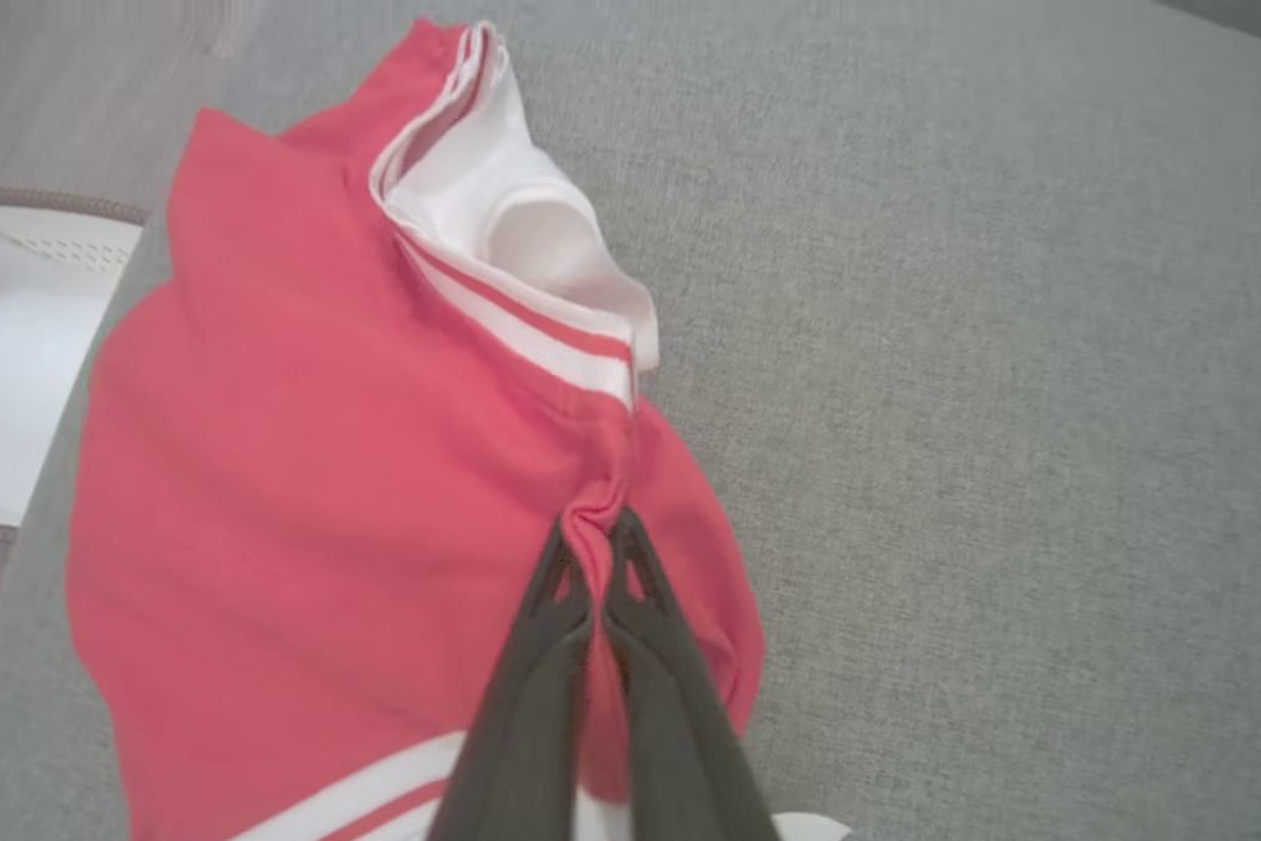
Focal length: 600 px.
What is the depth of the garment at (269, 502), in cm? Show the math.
Real span ~ 13.5 cm
Edge pixels: (67, 574), (634, 374)
Span in pixels = sqrt((634 - 67)**2 + (574 - 374)**2) = 601 px
Distance from the camera = focal length * real span / span in pixels = 600 * 13.5 / 601 = 13.5 cm
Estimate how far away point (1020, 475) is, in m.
0.17
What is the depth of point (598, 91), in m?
0.19
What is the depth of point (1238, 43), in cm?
20.9
